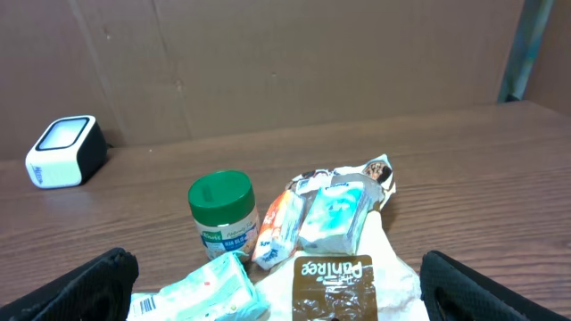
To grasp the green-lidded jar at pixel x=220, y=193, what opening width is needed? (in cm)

Around 6.1 cm.

